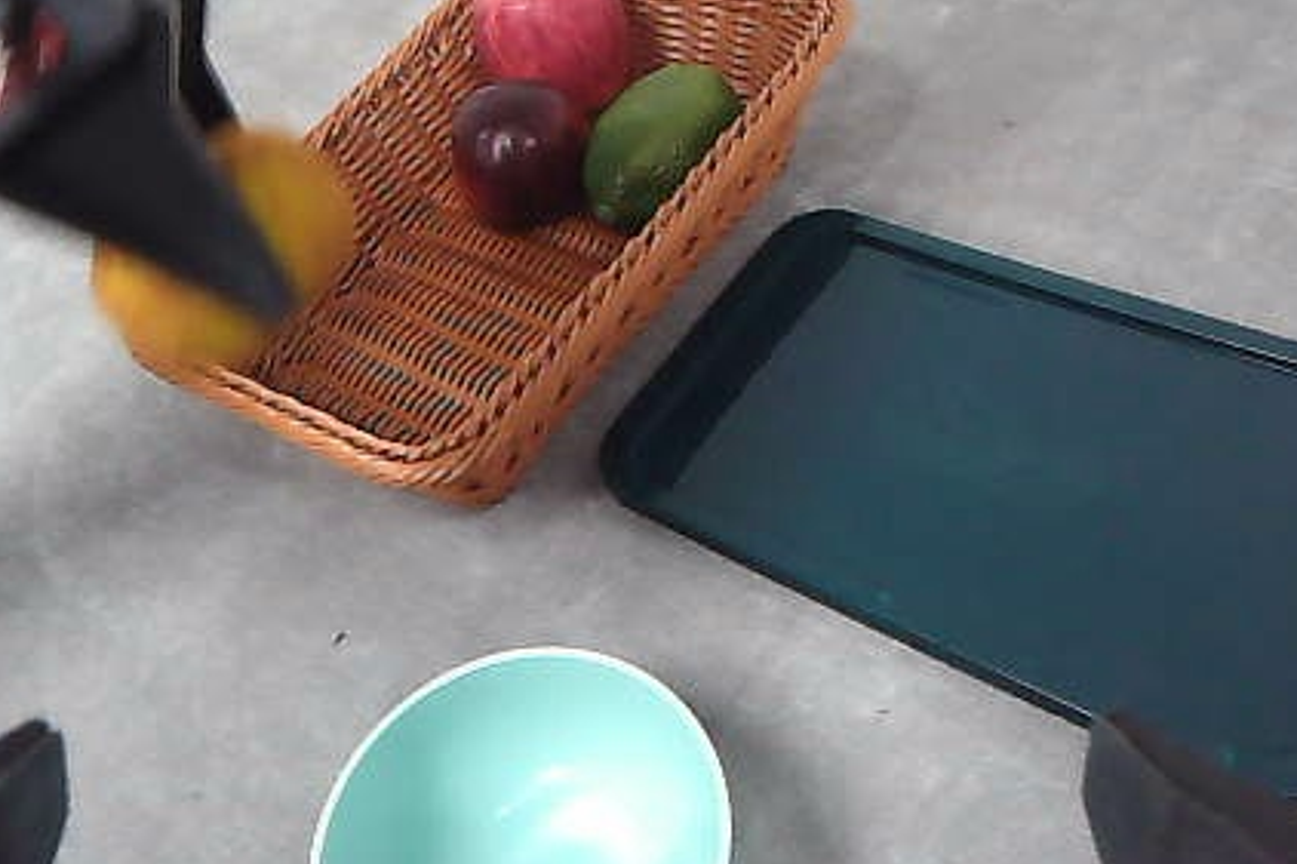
Q: longest dimension the green fruit at [656, 146]
[meters] Format: JSON
A: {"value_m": 0.076}
Q: Which is closer: the dark purple fruit at [511, 152], the dark flat tray? Format: JSON
A: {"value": "dark flat tray"}
Q: The green fruit at [656, 146] less wide than 0.03 m? Format: JSON
A: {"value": false}
Q: What distance is there between the red apple at [551, 19] and the dark purple fruit at [511, 152] in meters? Format: JSON
A: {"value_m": 0.071}
Q: Distance from the green fruit at [656, 146] to the dark flat tray at [1052, 490] in meters? Format: JSON
A: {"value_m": 0.202}
